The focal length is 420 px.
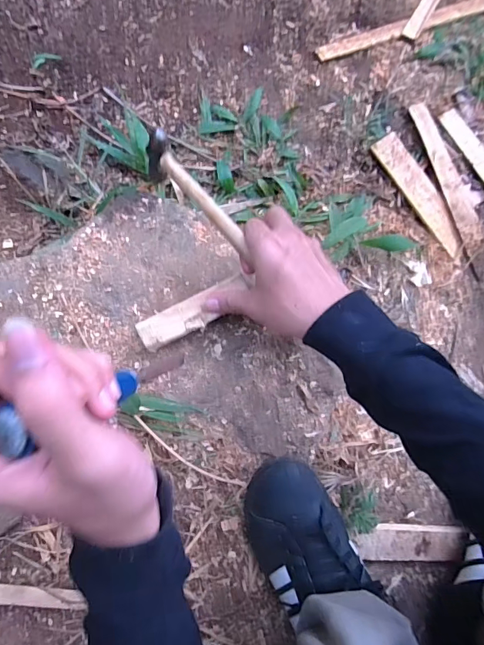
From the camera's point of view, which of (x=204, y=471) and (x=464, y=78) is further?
(x=464, y=78)

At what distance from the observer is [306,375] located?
460mm

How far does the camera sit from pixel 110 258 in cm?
43.6

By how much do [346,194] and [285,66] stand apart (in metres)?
0.242

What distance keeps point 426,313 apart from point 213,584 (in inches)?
19.00

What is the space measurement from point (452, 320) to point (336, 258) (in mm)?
202

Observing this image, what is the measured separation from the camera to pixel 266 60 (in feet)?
2.393

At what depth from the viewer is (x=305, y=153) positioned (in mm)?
709

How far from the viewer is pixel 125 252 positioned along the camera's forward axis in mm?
440

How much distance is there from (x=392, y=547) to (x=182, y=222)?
469 mm

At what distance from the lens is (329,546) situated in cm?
43.4

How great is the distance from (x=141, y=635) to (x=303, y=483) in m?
0.236

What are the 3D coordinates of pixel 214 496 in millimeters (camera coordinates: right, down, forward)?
(-33, 202, 466)

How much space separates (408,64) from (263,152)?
30.1 cm

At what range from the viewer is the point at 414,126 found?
73.0cm

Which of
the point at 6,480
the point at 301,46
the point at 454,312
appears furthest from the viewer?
the point at 301,46

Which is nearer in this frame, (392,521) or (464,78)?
(392,521)

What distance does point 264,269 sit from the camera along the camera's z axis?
13.55 inches

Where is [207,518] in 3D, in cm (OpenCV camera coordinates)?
(-4.0, 22.5, 46.1)

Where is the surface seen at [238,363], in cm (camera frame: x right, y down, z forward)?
(-0.6, 4.7, 45.0)

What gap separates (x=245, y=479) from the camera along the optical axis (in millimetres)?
468

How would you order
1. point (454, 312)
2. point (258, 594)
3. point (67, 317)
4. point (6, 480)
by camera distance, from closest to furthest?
point (6, 480) < point (67, 317) < point (258, 594) < point (454, 312)

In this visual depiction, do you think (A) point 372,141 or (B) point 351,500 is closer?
(B) point 351,500
